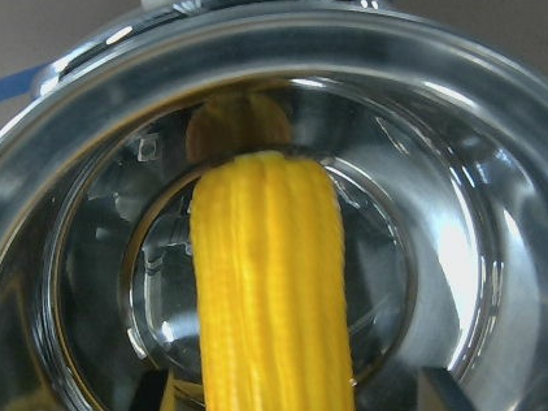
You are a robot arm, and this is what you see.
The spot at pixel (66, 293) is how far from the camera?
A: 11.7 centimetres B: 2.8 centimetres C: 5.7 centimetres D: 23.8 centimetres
D: 23.8 centimetres
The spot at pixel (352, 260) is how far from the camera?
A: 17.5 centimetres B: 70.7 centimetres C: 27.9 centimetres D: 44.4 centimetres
C: 27.9 centimetres
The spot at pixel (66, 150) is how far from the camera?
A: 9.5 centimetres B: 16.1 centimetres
B: 16.1 centimetres
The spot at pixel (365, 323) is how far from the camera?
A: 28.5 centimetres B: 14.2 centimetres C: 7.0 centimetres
A: 28.5 centimetres
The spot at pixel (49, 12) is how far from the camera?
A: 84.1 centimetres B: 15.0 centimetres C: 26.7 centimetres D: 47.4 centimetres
C: 26.7 centimetres
